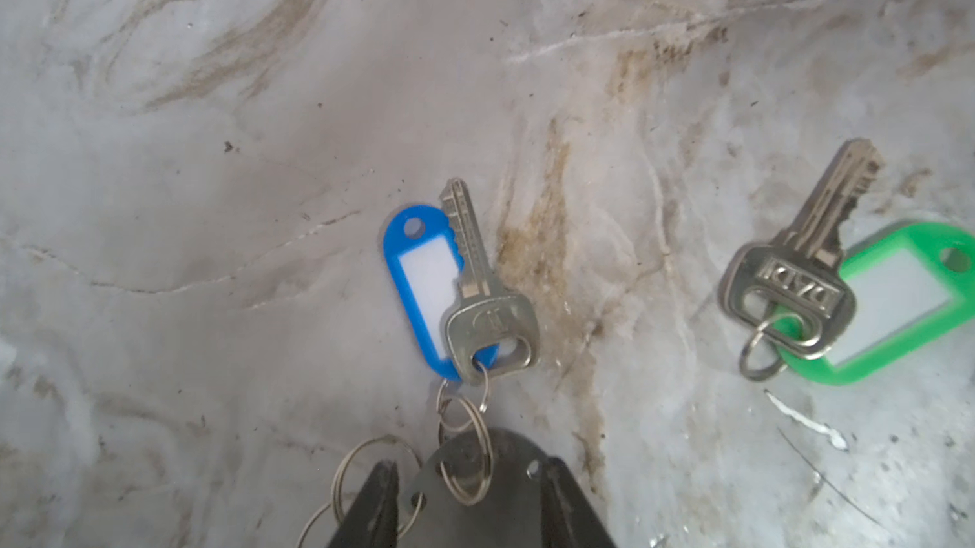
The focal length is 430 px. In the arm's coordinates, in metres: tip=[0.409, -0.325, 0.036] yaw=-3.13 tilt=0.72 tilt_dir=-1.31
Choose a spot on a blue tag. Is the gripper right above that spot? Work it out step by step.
Blue tag: pixel (411, 284)
Where the gripper would land: (478, 467)
Offset right in the image ≈ -0.019 m
Offset up in the image ≈ 0.045 m
Image right, in the arm's axes = (cos(yaw), sin(yaw)) = (cos(-3.13), sin(-3.13)) = (-1.000, -0.012)
Image up, in the arm's axes = (-sin(yaw), cos(yaw)) = (0.012, -1.000)
Move = offset right × image right + offset up × image up = -0.019 × (-1.000, -0.012) + 0.045 × (0.012, -1.000) = (0.020, -0.045) m
Goal = tip + move = (0.409, -0.325) + (0.020, -0.045) = (0.429, -0.370) m
Length of the move = √(0.020² + (-0.045)²) = 0.049 m
Lined up (within 0.02 m)? 0.049 ≥ 0.02, so no
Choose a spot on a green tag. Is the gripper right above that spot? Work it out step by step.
Green tag: pixel (897, 301)
Where the gripper would land: (478, 467)
Offset right in the image ≈ 0.100 m
Offset up in the image ≈ 0.038 m
Image right, in the arm's axes = (cos(yaw), sin(yaw)) = (cos(-3.13), sin(-3.13)) = (-1.000, -0.012)
Image up, in the arm's axes = (-sin(yaw), cos(yaw)) = (0.012, -1.000)
Move = offset right × image right + offset up × image up = 0.100 × (-1.000, -0.012) + 0.038 × (0.012, -1.000) = (-0.100, -0.039) m
Goal = tip + move = (0.409, -0.325) + (-0.100, -0.039) = (0.309, -0.364) m
Length of the move = √((-0.100)² + (-0.039)²) = 0.107 m
Lined up (within 0.02 m)? 0.107 ≥ 0.02, so no
